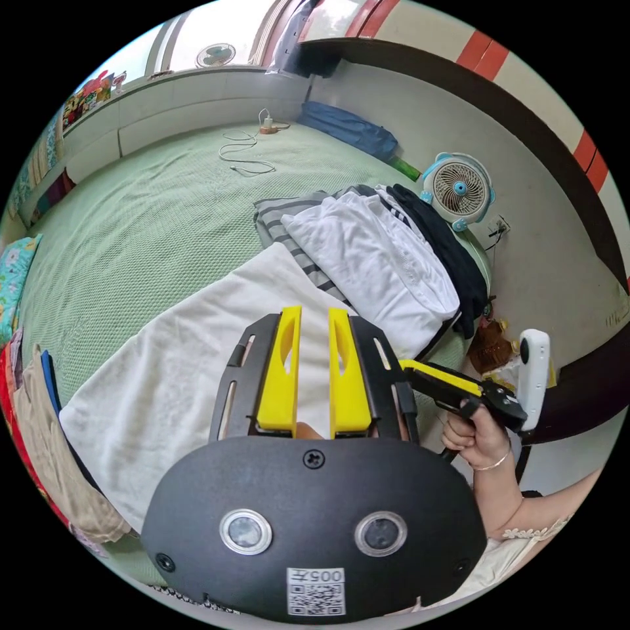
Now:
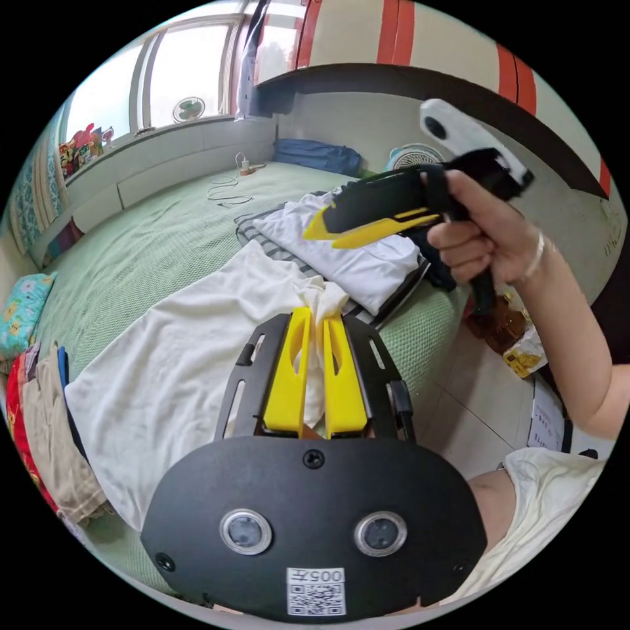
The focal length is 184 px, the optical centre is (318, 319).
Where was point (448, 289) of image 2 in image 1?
[466, 336]
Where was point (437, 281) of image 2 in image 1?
[459, 327]
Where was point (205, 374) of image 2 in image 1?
hidden
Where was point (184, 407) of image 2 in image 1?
hidden
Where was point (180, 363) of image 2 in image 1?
[193, 407]
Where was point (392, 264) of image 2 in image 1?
[432, 314]
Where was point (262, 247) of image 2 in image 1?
[294, 260]
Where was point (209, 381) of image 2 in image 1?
hidden
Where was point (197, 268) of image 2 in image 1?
[203, 266]
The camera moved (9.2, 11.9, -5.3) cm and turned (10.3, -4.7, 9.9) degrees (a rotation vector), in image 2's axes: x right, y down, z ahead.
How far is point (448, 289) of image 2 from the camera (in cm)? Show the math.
Match in image 1: (466, 336)
Lens distortion: too large to triangulate
Estimated depth ~ 40.4 cm
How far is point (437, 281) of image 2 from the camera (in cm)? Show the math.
Match in image 1: (459, 327)
Lens distortion: too large to triangulate
Estimated depth ~ 41.2 cm
